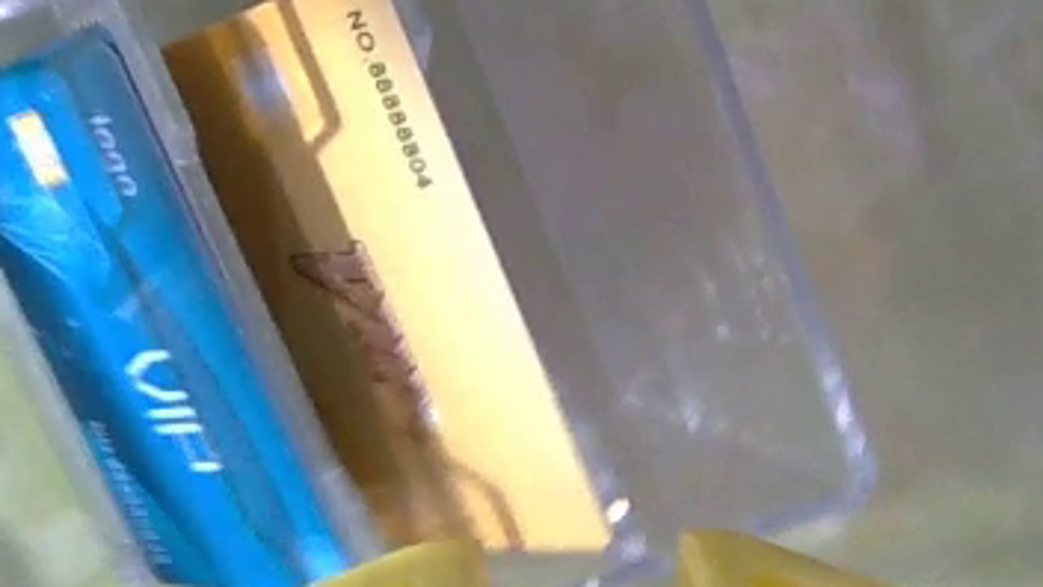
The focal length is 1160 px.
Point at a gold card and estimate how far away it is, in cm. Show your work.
Position in the image: (330, 164)
Endpoints: (265, 4), (490, 546)
Size in the image = √((490 − 265)² + (546 − 4)²) = 587 px
Real size ≈ 8.4 cm
Depth = focal length × real size / size in the image = 1160 × 8.4 / 587 = 16.6 cm
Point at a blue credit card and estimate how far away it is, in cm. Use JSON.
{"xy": [54, 149], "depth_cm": 16.4}
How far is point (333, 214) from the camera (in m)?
0.161
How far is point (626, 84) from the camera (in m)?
0.209
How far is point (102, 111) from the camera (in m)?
0.155
